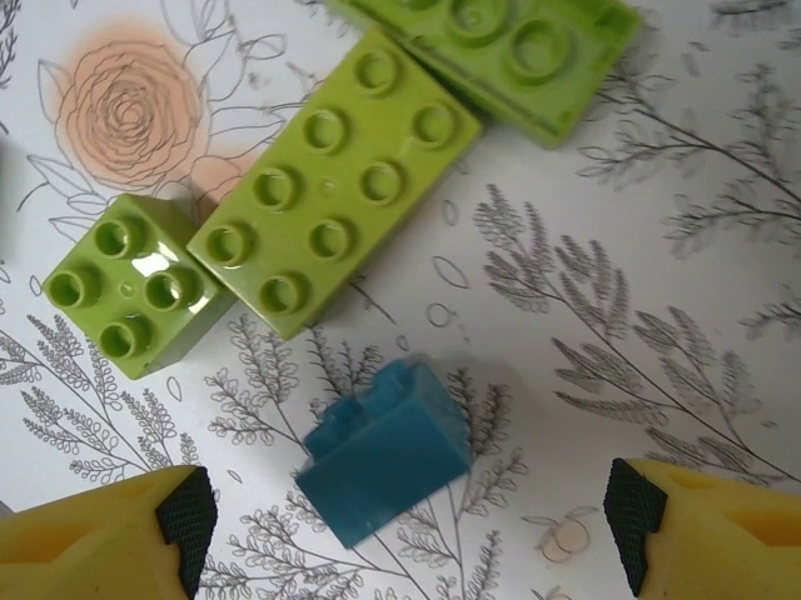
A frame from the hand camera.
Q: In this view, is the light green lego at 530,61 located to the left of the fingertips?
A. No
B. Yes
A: A
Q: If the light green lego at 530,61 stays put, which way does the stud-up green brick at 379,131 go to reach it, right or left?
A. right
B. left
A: A
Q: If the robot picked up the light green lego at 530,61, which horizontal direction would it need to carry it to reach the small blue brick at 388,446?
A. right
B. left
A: B
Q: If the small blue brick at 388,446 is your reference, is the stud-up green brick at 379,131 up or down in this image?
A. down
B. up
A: B
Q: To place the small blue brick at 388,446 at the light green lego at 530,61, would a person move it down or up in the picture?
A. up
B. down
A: A
